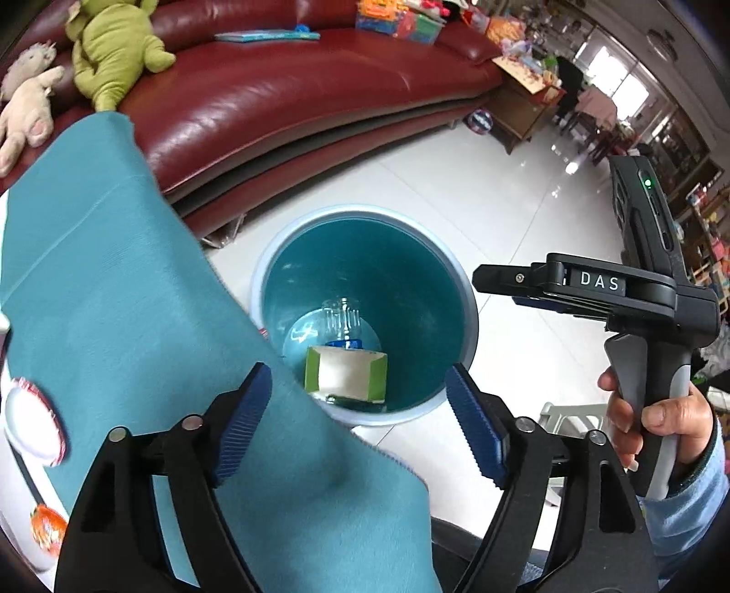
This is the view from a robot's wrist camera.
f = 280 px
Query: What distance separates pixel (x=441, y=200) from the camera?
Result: Approximately 100.8cm.
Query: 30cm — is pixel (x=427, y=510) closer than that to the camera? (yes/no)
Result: Yes.
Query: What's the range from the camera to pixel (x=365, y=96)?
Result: 55.7cm.
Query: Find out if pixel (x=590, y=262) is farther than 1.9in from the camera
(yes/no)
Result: Yes.
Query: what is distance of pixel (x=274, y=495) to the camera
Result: 12.2cm, roughly.
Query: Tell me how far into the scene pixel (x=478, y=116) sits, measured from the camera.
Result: 129.1cm from the camera.
